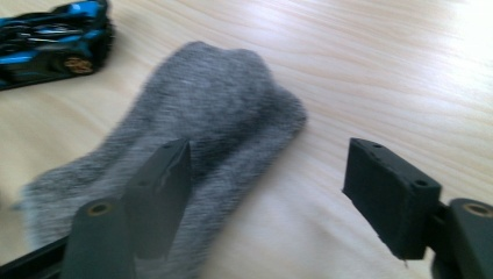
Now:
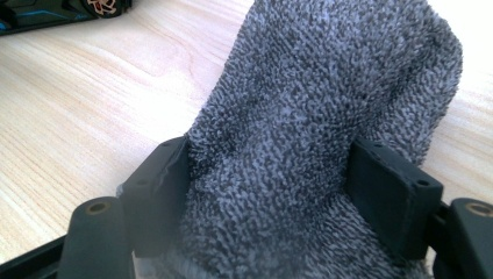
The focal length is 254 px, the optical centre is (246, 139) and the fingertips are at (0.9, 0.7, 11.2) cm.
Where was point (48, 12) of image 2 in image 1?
[37, 73]
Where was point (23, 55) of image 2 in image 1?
[17, 107]
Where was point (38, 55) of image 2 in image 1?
[28, 107]
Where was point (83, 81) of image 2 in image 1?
[58, 131]
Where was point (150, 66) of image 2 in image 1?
[111, 120]
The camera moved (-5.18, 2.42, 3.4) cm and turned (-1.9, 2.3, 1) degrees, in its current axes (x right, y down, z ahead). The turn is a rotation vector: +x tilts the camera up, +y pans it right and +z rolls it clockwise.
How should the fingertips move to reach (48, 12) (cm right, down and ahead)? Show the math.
In image 1: (37, 73)
Lens distortion: small
Corrected for the turn = (37, 73) rotated by (1.9, -2.3, -1) degrees = (16, 65)
Disparity in y = 65 - 12 = 53 px
Pixels from centre = 65 - 139 = -74 px
Depth = (focal length * move down - pixels from centre * move ahead) / disparity = (254 * 2.42 - (-74) * 3.4) / 53 = (614.68 - (-251.6)) / 53 = 866.28 / 53 = 16.3 cm
Right of the camera ≈ -12.8 cm
Down from the camera ≈ -8.2 cm
From the fingertips = (right, down, depth) - fingertips = (-12.8, -8.2, 16.3) - (0.9, 0.7, 11.2) = (-13.7, -8.9, 5.1) cm
Between the fingers? no
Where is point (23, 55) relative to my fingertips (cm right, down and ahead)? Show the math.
In image 1: (17, 107)
Lens distortion: small
Corrected for the turn = (17, 107) rotated by (1.9, -2.3, -1) degrees = (-4, 101)
Disparity in y = 101 - 55 = 46 px
Pixels from centre = 101 - 139 = -38 px
Depth = (focal length * move down - pixels from centre * move ahead) / disparity = (254 * 2.42 - (-38) * 3.4) / 46 = (614.68 - (-129.2)) / 46 = 743.88 / 46 = 16.2 cm
Right of the camera = (x - centre x) * depth / focal length = (23 - 246) * 16.2 / 254 = -14.2 cm
Down from the camera = (y - centre y) * depth / focal length = (55 - 139) * 16.2 / 254 = -5.4 cm
From the fingertips = (right, down, depth) - fingertips = (-14.2, -5.4, 16.2) - (0.9, 0.7, 11.2) = (-15.1, -6.1, 5.0) cm
Between the fingers? no
